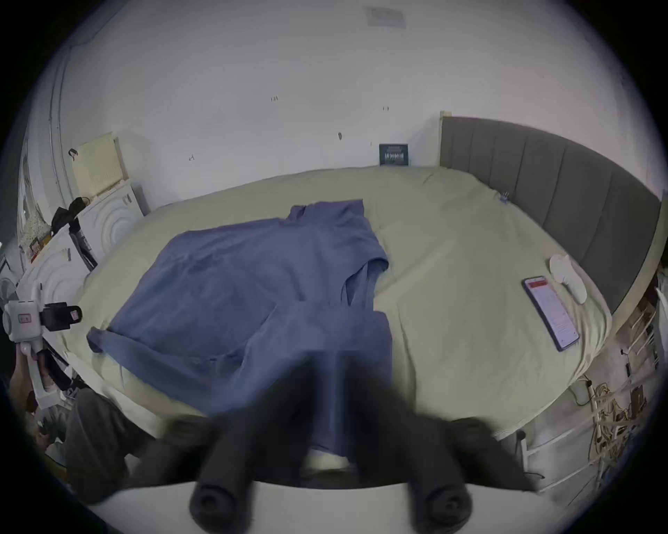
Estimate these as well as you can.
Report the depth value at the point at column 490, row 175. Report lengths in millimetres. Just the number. 541
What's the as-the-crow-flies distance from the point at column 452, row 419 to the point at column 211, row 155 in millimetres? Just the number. 1504
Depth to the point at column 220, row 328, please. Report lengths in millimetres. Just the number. 233
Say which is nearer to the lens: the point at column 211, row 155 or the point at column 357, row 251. point at column 357, row 251
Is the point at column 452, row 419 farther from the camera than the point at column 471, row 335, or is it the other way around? point at column 471, row 335
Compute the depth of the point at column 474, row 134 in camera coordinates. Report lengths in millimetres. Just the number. 570
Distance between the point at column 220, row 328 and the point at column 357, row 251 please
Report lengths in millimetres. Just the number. 249
